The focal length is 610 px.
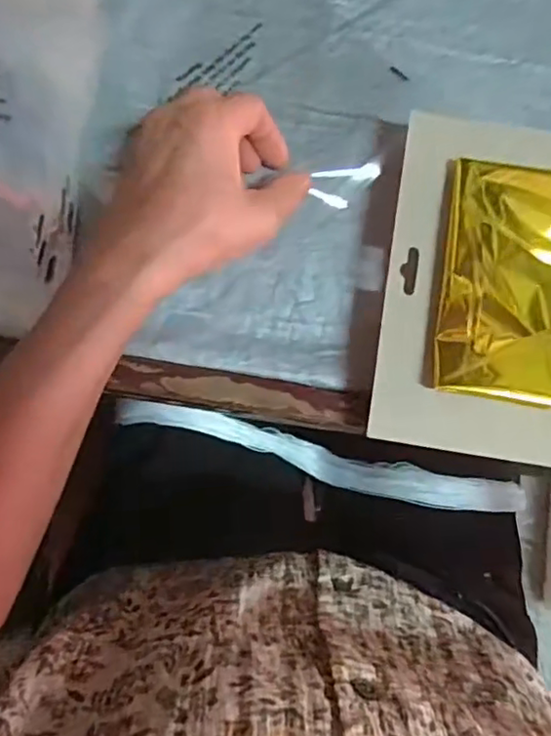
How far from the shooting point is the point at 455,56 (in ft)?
1.335

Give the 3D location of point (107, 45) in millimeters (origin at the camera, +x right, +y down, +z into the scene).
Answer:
(-107, -205, 393)

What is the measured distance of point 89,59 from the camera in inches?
15.41

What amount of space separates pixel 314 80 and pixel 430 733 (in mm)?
372

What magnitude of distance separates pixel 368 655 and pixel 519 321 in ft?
0.622

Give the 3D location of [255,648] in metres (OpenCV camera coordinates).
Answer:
(-0.009, 0.126, 0.272)

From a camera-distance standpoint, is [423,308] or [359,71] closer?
[423,308]

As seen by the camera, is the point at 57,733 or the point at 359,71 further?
the point at 359,71

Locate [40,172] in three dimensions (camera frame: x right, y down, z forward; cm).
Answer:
(-14.1, -11.7, 36.9)

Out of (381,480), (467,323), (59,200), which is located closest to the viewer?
(467,323)

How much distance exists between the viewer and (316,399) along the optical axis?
358 millimetres

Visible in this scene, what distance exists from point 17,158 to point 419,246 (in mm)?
245

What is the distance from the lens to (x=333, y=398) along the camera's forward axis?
359mm

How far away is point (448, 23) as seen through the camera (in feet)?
1.348

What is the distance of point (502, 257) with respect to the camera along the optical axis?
0.346m

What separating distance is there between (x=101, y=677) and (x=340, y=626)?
123 mm

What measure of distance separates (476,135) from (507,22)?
0.369 feet

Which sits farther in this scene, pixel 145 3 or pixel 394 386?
pixel 145 3

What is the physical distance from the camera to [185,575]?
0.363 m

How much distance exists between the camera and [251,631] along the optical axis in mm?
290

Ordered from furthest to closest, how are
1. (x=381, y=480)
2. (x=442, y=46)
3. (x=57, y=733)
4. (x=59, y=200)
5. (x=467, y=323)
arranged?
(x=381, y=480), (x=442, y=46), (x=59, y=200), (x=467, y=323), (x=57, y=733)

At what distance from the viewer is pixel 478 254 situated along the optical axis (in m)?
0.344

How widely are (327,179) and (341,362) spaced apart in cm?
12.0
